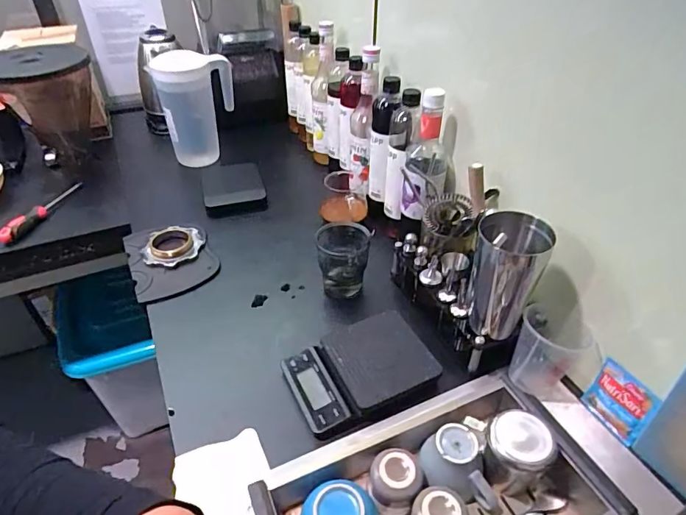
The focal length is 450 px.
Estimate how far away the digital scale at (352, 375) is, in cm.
63.6
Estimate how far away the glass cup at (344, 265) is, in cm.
76.3
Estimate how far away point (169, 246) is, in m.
0.854
